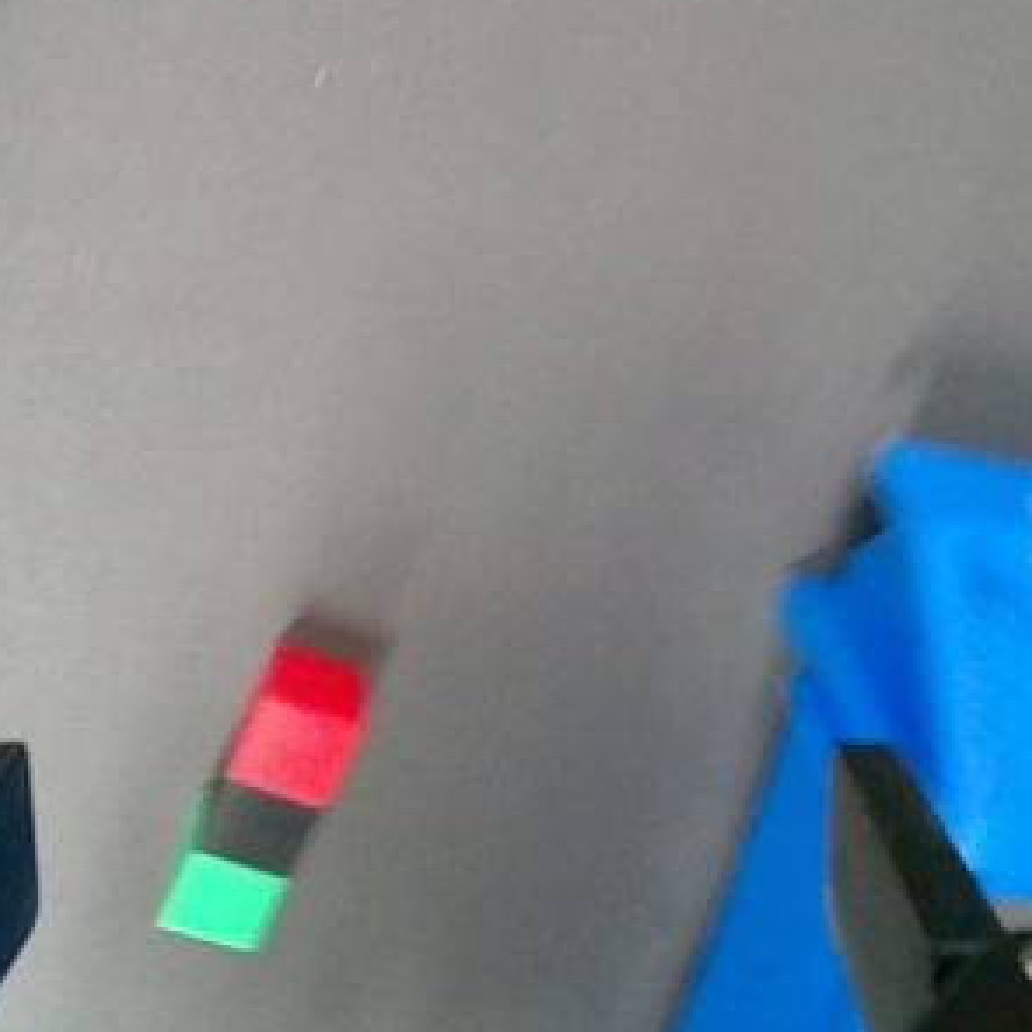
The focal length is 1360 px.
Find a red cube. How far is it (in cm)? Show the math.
Position in the image: (299, 732)
Opposite edges: (277, 796), (327, 654)
Size in pixels = sqrt((327 - 277)^2 + (796 - 654)^2) = 151 px
Real size ≈ 5.1 cm
Depth = focal length * real size / size in pixels = 1360 * 5.1 / 151 = 45.9 cm
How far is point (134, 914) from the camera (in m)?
0.499
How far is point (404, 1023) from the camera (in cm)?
52.8
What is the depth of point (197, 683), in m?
0.475
